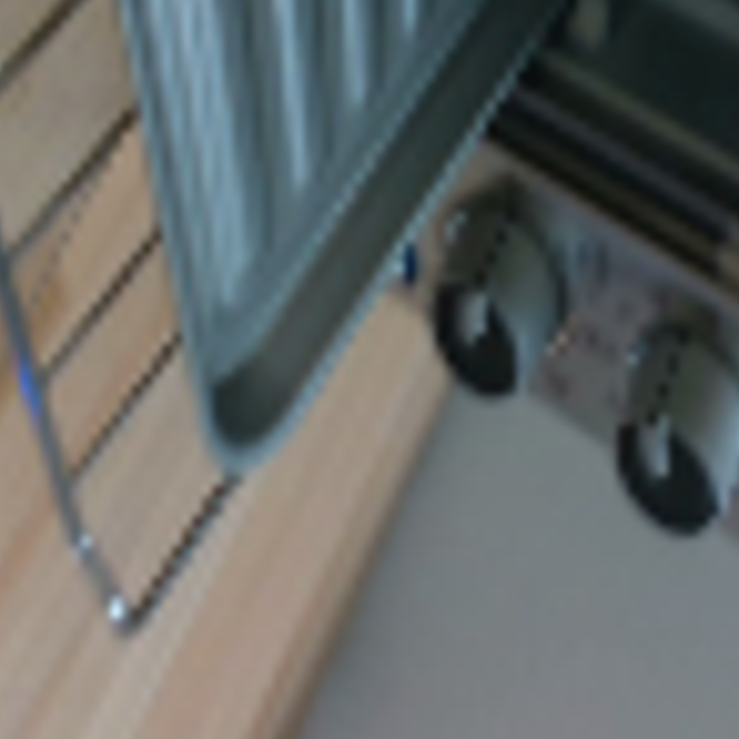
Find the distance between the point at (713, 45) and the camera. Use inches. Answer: 13.0 in.
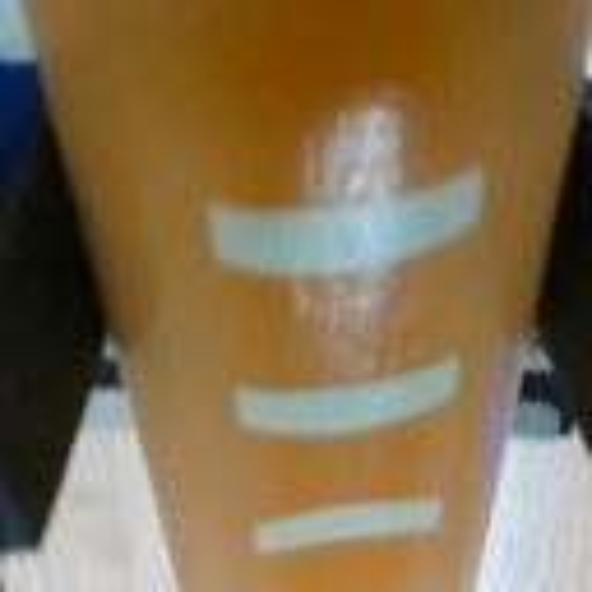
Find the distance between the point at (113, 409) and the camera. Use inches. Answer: 11.9 in.
